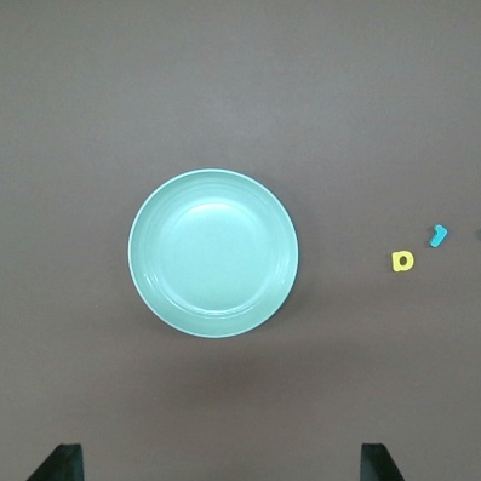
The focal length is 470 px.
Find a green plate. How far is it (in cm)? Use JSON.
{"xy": [213, 244], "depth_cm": 56.3}
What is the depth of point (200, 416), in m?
0.607
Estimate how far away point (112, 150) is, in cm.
55.2
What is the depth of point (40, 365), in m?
0.595
